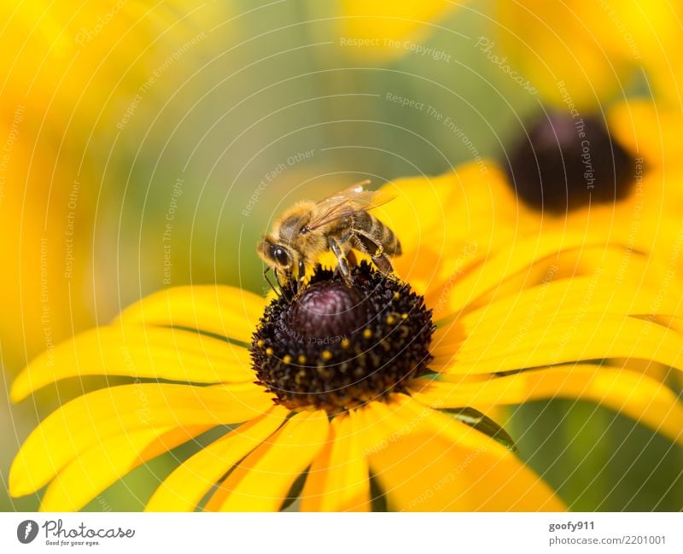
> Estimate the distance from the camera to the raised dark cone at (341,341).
Around 10.3 cm.
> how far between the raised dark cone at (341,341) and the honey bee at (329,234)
Around 1.3 cm.
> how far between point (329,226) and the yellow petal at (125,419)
Around 2.8 cm.
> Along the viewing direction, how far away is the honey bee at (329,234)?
Around 11.1 cm.
